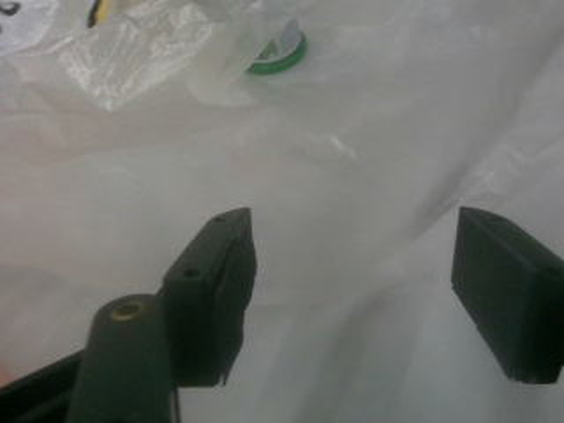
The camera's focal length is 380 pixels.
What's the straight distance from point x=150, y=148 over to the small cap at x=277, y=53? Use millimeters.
82

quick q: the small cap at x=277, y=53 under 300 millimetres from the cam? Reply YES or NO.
YES

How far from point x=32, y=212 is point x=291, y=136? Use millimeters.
120

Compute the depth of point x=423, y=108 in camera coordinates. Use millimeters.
172

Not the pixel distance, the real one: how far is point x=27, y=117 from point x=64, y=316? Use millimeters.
117

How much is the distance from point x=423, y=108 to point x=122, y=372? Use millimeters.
163

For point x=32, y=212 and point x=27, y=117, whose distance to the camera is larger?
point x=27, y=117

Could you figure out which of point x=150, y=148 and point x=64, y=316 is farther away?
point x=150, y=148

